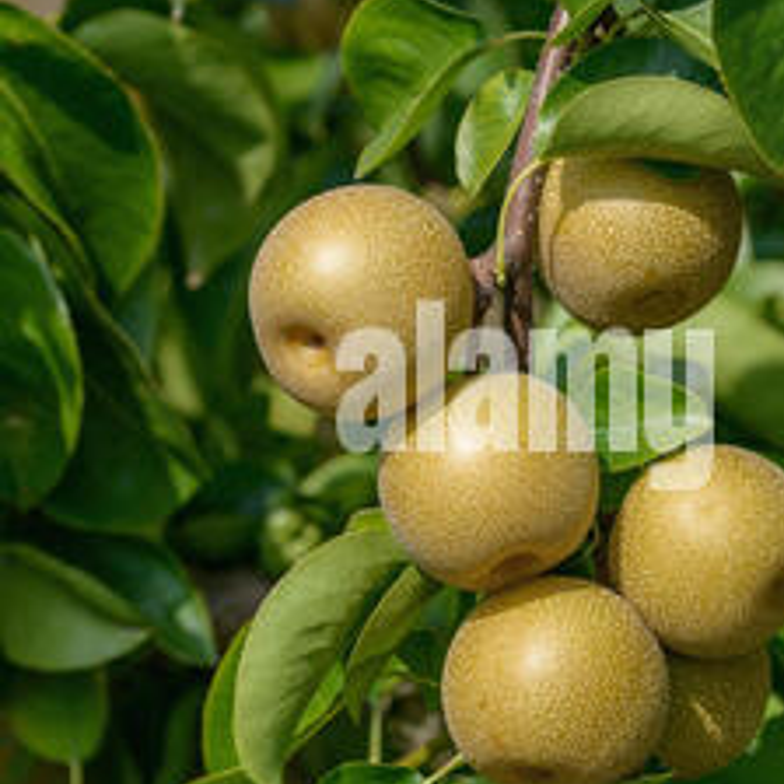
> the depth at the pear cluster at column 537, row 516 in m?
It's about 1.07 meters away.
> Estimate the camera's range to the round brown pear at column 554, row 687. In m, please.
The depth is 1.07 meters.
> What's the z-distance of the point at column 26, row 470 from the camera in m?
About 1.40 meters.
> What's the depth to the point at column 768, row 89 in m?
Maybe 1.06 meters.
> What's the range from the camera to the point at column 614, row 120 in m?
1.08 meters or so.
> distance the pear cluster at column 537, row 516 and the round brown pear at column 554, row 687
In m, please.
It comes to 0.05 meters.
